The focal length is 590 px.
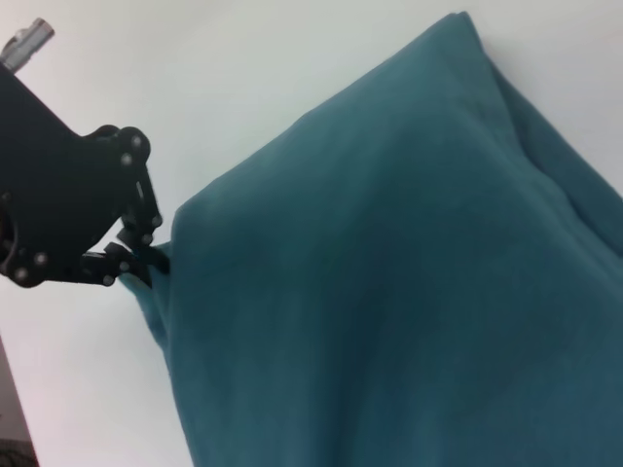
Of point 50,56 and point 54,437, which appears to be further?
point 50,56

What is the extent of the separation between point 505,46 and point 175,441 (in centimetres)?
30.0

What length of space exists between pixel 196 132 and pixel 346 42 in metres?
0.12

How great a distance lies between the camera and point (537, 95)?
342 millimetres

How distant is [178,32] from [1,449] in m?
1.04

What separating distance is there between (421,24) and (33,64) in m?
0.31

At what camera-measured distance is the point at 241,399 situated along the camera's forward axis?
291 millimetres

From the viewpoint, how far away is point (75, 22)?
1.578 ft

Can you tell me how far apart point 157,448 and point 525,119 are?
267mm

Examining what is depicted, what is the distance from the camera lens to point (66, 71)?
463 millimetres

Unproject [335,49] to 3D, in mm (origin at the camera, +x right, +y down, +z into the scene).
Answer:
(12, -125, 397)

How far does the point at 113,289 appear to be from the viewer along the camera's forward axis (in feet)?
1.24

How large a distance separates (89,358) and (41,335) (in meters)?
0.04

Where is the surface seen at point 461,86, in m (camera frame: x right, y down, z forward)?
(0.077, -0.079, 0.315)

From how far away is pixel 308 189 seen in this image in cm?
31.1

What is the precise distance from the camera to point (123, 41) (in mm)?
458

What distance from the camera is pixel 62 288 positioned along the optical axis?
15.28 inches

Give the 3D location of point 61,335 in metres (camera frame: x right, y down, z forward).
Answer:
(-0.161, 0.063, 0.375)

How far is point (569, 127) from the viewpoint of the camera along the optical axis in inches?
12.96

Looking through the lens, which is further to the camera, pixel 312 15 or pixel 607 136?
pixel 312 15
